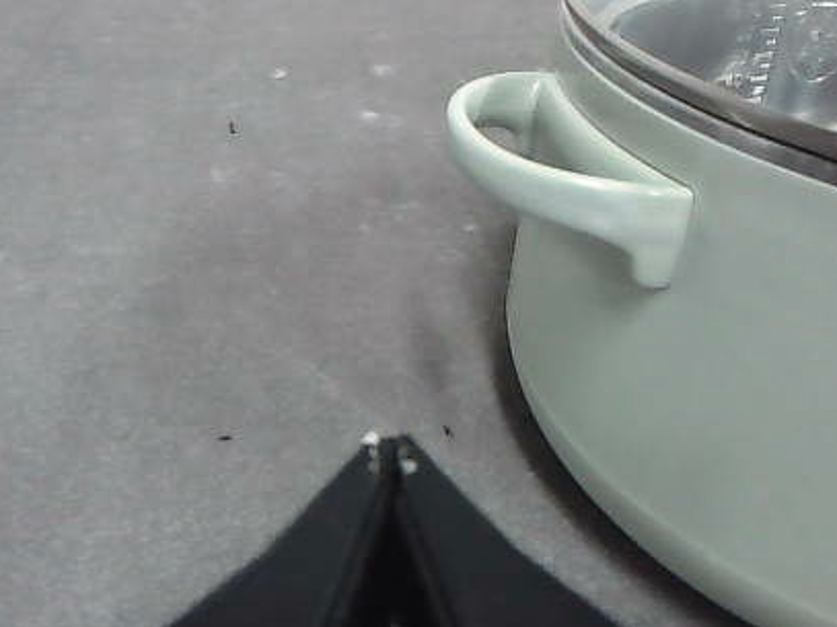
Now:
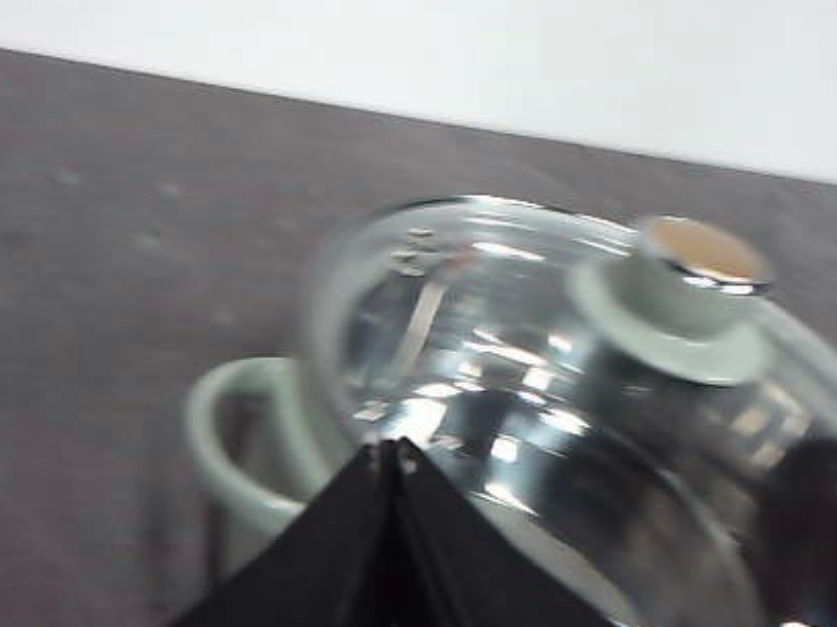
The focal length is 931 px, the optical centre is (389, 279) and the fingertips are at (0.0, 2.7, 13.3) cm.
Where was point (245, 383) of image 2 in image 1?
[500, 105]
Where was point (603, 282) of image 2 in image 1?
out of view
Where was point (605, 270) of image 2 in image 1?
out of view
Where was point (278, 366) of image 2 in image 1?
[545, 80]
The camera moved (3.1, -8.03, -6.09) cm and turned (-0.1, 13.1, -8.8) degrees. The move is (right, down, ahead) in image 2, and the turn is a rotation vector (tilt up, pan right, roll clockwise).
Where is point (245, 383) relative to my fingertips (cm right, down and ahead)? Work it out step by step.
Match in image 1: (500, 105)
Lens distortion: small
Corrected for the turn = (500, 105) rotated by (0.1, -13.1, 8.8) degrees = (312, 107)
Parallax in y = 107 − 383 = -276 px
Pixels from centre = 107 − 279 = -172 px
Depth = (focal length × move down − pixels from centre × move ahead) / parallax = (931 × (-8.03) − (-172) × (-6.09)) / (-276) = (-7475.93 − 1047.48) / (-276) = -8523.41 / (-276) = 30.9 cm
Right of the camera = (x − centre x) × depth / focal length = (245 − 389) × 30.9 / 931 = -4.8 cm
Down from the camera = (y − centre y) × depth / focal length = (383 − 279) × 30.9 / 931 = 3.5 cm
From the fingertips = (right, down, depth) − fingertips = (-4.8, 3.5, 30.9) − (0.0, 2.7, 13.3) = (-4.8, 0.8, 17.6) cm
Between the fingers? no
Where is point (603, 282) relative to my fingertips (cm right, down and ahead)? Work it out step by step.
Match in image 1: out of view, so can't triangulate
Estimated depth ≈ 32.2 cm
Right of the camera = (x − centre x) × depth / focal length = (603 − 389) × 32.2 / 931 = 7.4 cm
Down from the camera = (y − centre y) × depth / focal length = (282 − 279) × 32.2 / 931 = 0.1 cm
From the fingertips = (right, down, depth) − fingertips = (7.4, 0.1, 32.2) − (0.0, 2.7, 13.3) = (7.4, -2.6, 18.9) cm
Between the fingers? no
